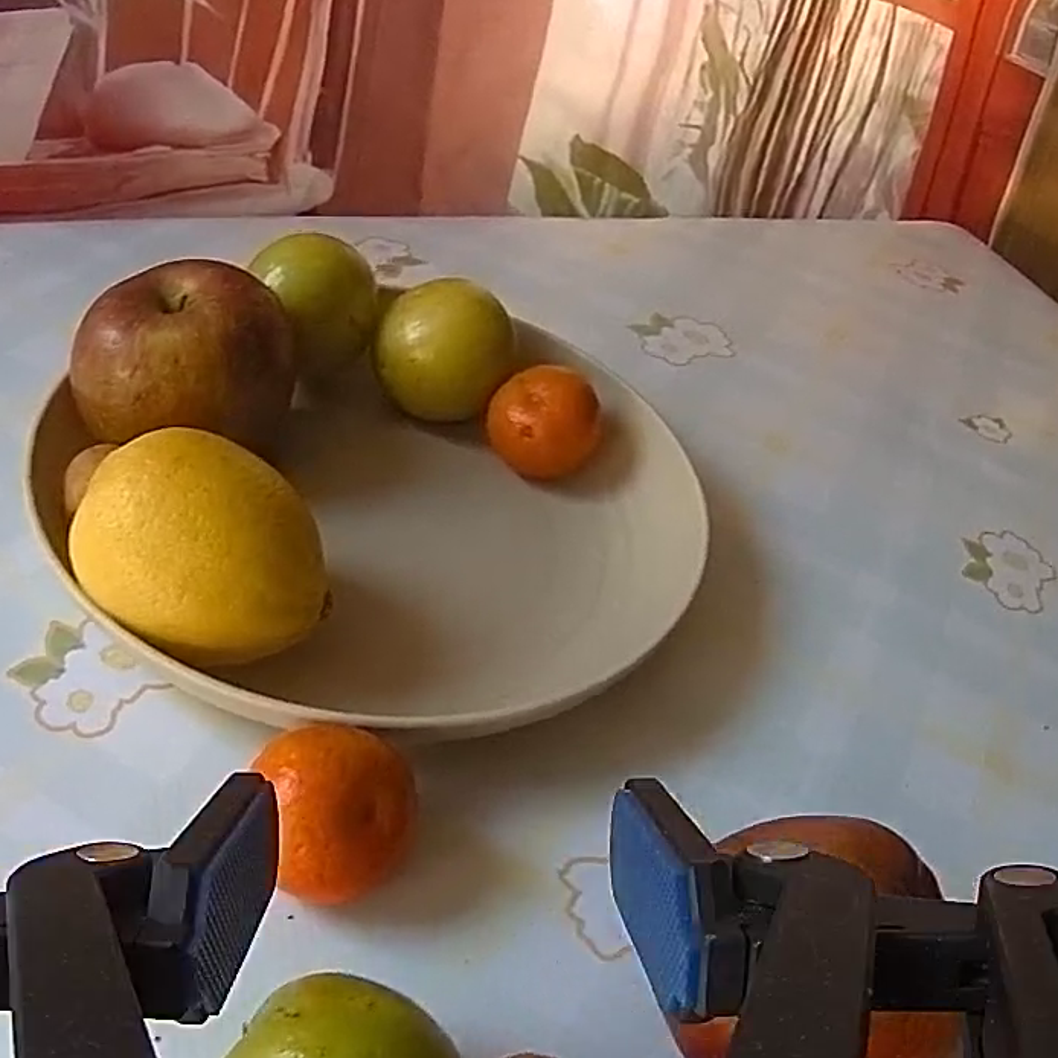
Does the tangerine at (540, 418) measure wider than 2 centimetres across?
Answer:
yes
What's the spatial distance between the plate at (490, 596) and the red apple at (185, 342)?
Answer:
around 10.9 centimetres
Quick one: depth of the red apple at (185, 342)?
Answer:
around 29.9 centimetres
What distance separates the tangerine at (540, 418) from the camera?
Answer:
around 34.6 centimetres
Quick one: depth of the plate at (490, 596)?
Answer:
around 31.9 centimetres
